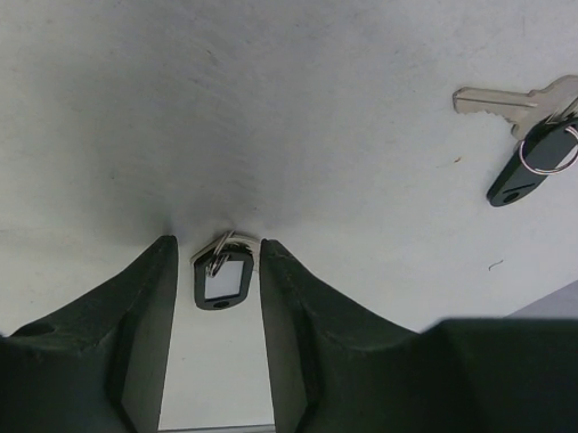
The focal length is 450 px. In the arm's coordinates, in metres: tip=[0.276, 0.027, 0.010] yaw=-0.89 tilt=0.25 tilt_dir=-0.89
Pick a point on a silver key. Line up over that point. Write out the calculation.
Silver key: pixel (564, 97)
Spot straight below the gripper: (213, 229)
Error right in the picture ≈ 0.115 m
Error up in the picture ≈ 0.038 m
Picture right, in the arm's axes = (cos(yaw), sin(yaw)) = (cos(-0.89), sin(-0.89)) = (0.629, -0.777)
Picture up, in the arm's axes = (-sin(yaw), cos(yaw)) = (0.777, 0.629)
Move = error right * picture right + error up * picture up = 0.115 * (0.629, -0.777) + 0.038 * (0.777, 0.629) = (0.102, -0.065) m
Target = tip + move = (0.276, 0.027) + (0.102, -0.065) = (0.378, -0.038) m
Length of the move = sqrt(0.102^2 + (-0.065)^2) = 0.121 m
Lined up before moving (within 0.02 m)? 0.121 >= 0.02, so no
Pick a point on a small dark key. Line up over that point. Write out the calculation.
Small dark key: pixel (550, 143)
Spot straight below the gripper: (213, 229)
Error right in the picture ≈ 0.116 m
Error up in the picture ≈ 0.021 m
Picture right, in the arm's axes = (cos(yaw), sin(yaw)) = (cos(-0.89), sin(-0.89)) = (0.629, -0.777)
Picture up, in the arm's axes = (-sin(yaw), cos(yaw)) = (0.777, 0.629)
Move = error right * picture right + error up * picture up = 0.116 * (0.629, -0.777) + 0.021 * (0.777, 0.629) = (0.089, -0.077) m
Target = tip + move = (0.276, 0.027) + (0.089, -0.077) = (0.365, -0.050) m
Length of the move = sqrt(0.089^2 + (-0.077)^2) = 0.118 m
Lined up before moving (within 0.02 m)? 0.118 >= 0.02, so no
